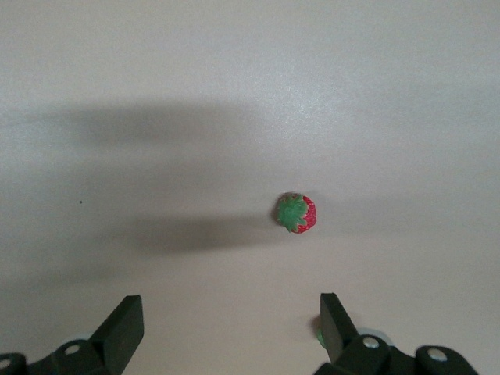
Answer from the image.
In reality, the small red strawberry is three centimetres wide.
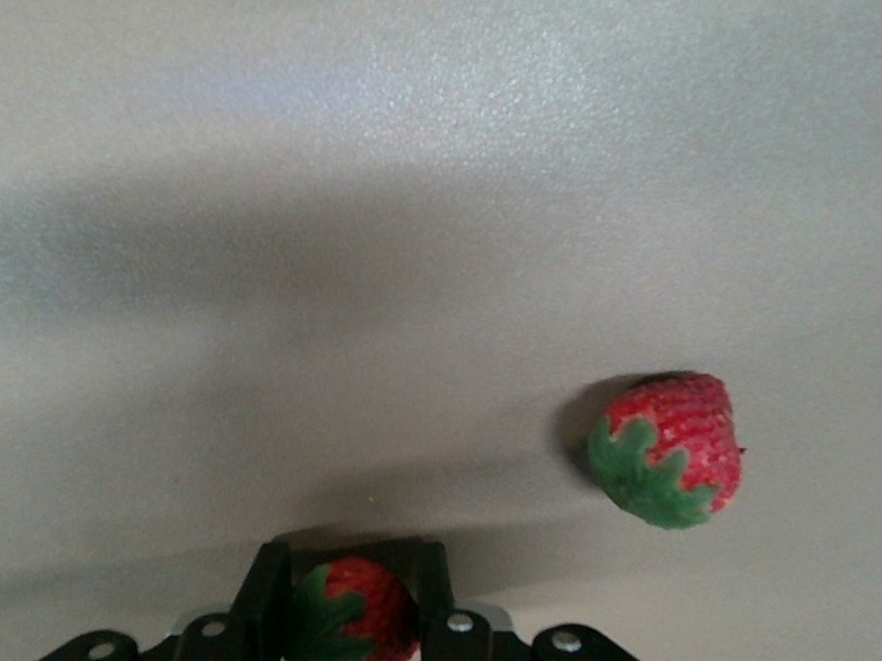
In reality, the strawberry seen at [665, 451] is three centimetres wide.
